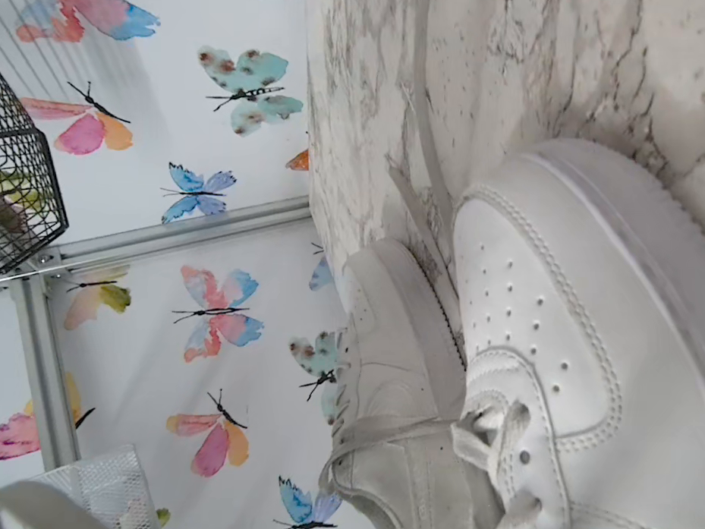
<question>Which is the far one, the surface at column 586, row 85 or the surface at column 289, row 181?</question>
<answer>surface at column 289, row 181</answer>
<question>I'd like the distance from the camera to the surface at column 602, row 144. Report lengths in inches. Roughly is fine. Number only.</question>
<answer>7</answer>
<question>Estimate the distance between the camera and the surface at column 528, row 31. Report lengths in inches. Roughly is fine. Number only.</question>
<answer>8</answer>
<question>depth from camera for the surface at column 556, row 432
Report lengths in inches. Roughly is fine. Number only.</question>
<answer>5</answer>
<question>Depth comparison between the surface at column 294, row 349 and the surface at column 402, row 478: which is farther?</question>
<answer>surface at column 294, row 349</answer>
